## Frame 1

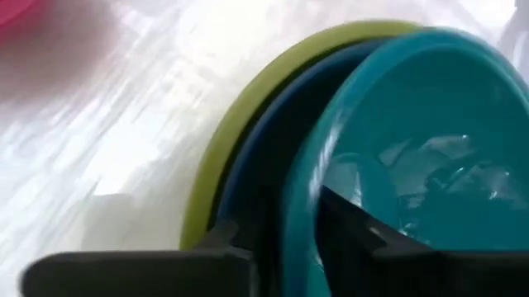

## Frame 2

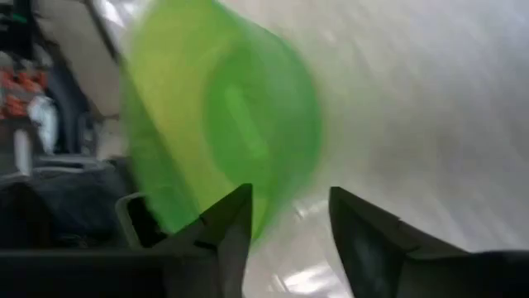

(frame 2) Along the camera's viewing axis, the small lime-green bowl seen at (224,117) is 17.5 cm out.
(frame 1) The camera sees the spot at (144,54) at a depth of 16.1 cm.
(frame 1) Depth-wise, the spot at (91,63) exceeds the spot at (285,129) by 4.1 cm.
